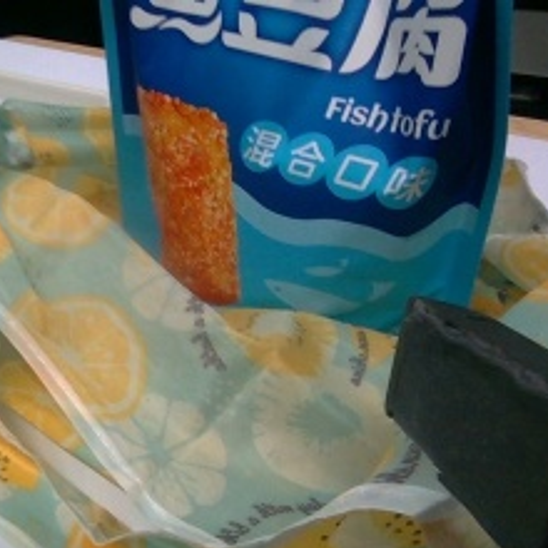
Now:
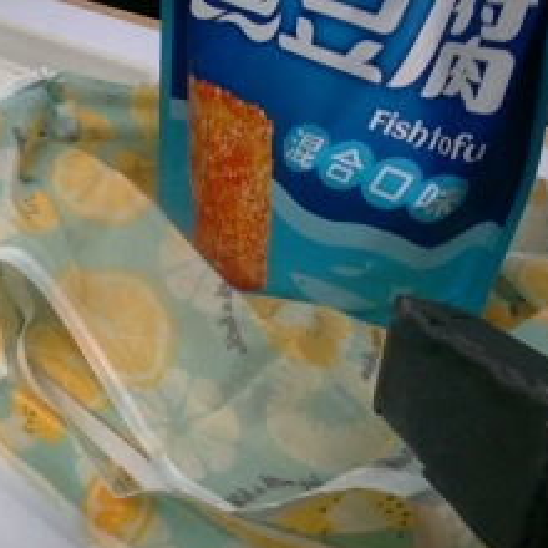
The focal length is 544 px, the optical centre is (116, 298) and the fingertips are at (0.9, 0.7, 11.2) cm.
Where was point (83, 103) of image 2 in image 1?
[34, 129]
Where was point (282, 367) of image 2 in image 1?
[265, 381]
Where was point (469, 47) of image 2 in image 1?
[418, 20]
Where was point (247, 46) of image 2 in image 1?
[192, 49]
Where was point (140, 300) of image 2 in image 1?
[107, 325]
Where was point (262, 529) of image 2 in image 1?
out of view
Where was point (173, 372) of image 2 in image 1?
[148, 399]
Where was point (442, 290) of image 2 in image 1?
[425, 281]
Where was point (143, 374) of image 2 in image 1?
[116, 405]
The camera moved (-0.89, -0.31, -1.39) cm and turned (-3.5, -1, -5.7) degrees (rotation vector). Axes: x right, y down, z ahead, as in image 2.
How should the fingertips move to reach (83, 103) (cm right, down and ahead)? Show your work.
In image 1: (34, 129)
Lens distortion: small
With the camera's turn undone = (34, 129) rotated by (3.5, 1, 5.7) degrees = (61, 85)
Shift in x = 61 − 83 = -22 px
Pixels from centre = 61 − 116 = -55 px
Depth = (focal length × move right − pixels from centre × move ahead) / shift = (544 × (-0.89) − (-55) × (-1.39)) / (-22) = (-484.16 − 76.45) / (-22) = -560.61 / (-22) = 25.5 cm
Right of the camera = (x − centre x) × depth / focal length = (83 − 116) × 25.5 / 544 = -1.5 cm
Down from the camera = (y − centre y) × depth / focal length = (103 − 298) × 25.5 / 544 = -9.1 cm
Offset = (right, down, depth) − fingertips = (-1.5, -9.1, 25.5) − (0.9, 0.7, 11.2) = (-2.4, -9.8, 14.3) cm
Between the fingers? no
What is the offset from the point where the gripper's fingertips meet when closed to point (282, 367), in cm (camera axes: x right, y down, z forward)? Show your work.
In image 1: (265, 381)
Lens distortion: small
With the camera's turn undone = (265, 381) rotated by (3.5, 1, 5.7) degrees = (267, 362)
Shift in x = 267 − 282 = -15 px
Pixels from centre = 267 − 116 = 151 px
Depth = (focal length × move right − pixels from centre × move ahead) / shift = (544 × (-0.89) − 151 × (-1.39)) / (-15) = (-484.16 − (-209.89)) / (-15) = -274.27 / (-15) = 18.3 cm
Right of the camera = (x − centre x) × depth / focal length = (282 − 116) × 18.3 / 544 = 5.6 cm
Down from the camera = (y − centre y) × depth / focal length = (367 − 298) × 18.3 / 544 = 2.3 cm
Offset = (right, down, depth) − fingertips = (5.6, 2.3, 18.3) − (0.9, 0.7, 11.2) = (4.7, 1.6, 7.1) cm
Between the fingers? no
